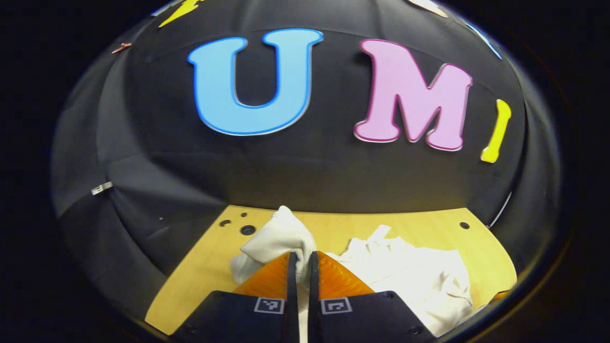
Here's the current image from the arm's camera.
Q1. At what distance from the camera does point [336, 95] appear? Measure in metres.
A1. Looks like 0.351 m.

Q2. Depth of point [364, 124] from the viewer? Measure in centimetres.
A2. It's roughly 37.9 cm from the lens.

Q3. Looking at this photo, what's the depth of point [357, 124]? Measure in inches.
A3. Depth: 15.1 in.

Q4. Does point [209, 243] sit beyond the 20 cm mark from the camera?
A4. Yes.

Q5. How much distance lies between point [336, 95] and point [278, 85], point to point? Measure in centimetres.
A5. It's about 13.4 cm.

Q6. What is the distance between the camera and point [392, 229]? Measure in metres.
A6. Estimated at 0.506 m.

